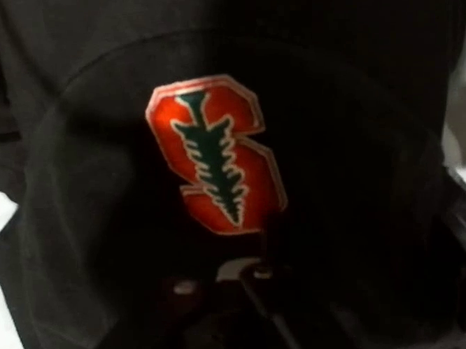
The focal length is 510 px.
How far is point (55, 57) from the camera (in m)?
0.14
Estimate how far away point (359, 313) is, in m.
0.15
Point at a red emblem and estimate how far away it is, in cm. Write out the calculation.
Location: (219, 153)
Endpoints: (193, 79), (239, 235)
Size in pixels = √((239 - 193)² + (235 - 79)²) = 163 px
True size ≈ 4.6 cm
Distance = focal length · true size / size in pixels = 510 · 4.6 / 163 = 14.4 cm
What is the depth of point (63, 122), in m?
0.14
